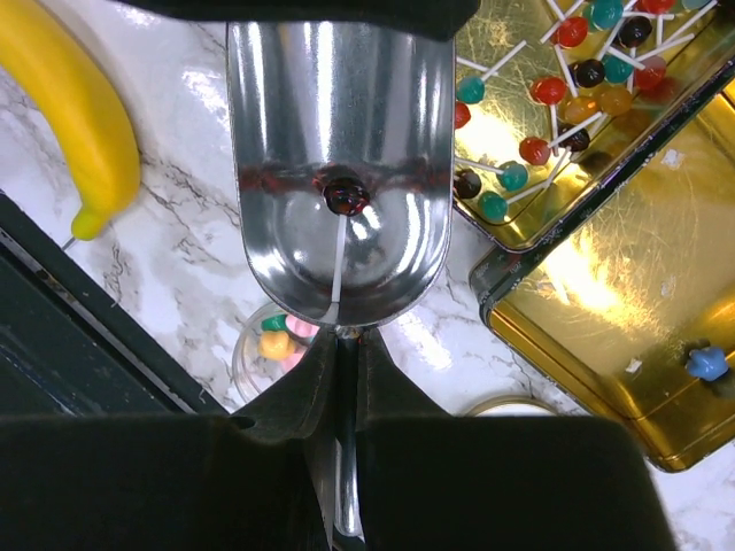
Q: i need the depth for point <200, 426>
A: Maybe 3.4 centimeters.
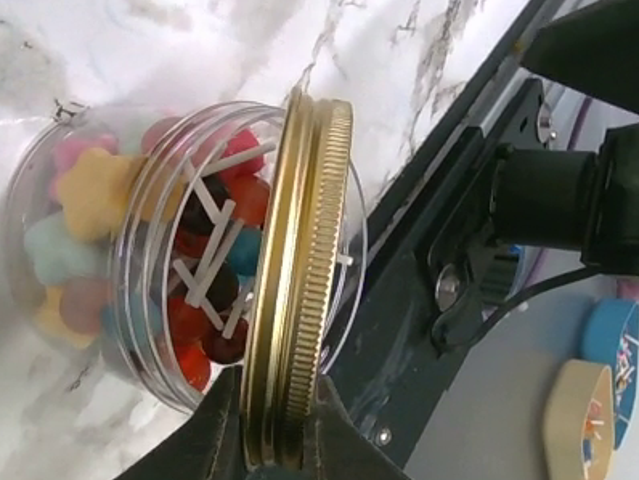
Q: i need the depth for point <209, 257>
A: Maybe 16.1 centimeters.
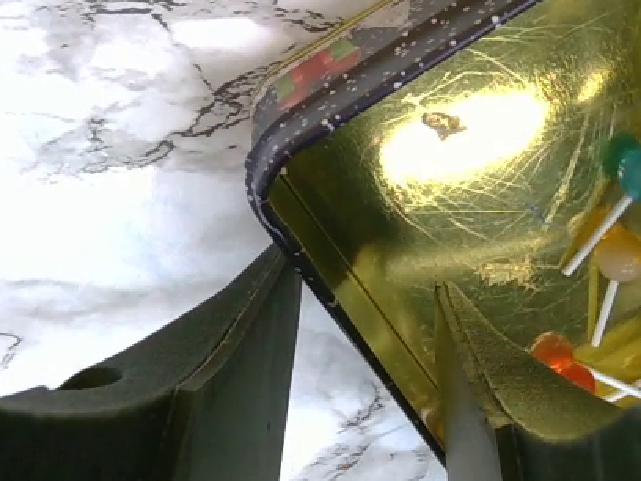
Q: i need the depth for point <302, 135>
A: Maybe 10.5 centimeters.
